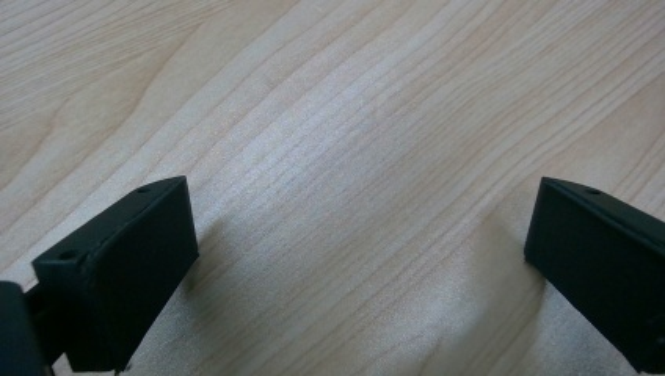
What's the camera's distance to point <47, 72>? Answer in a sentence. Point <47, 72> appears at a camera distance of 12.2cm.
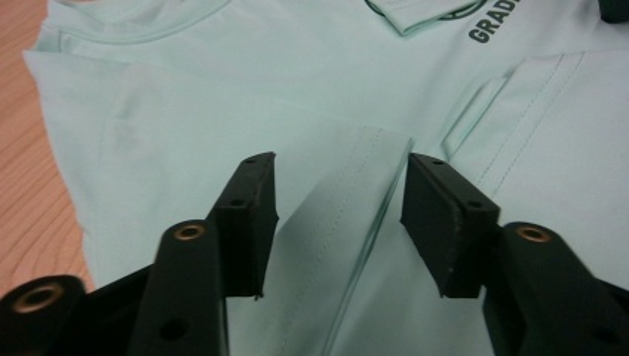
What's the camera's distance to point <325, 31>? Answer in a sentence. Point <325, 31> appears at a camera distance of 16.2cm.
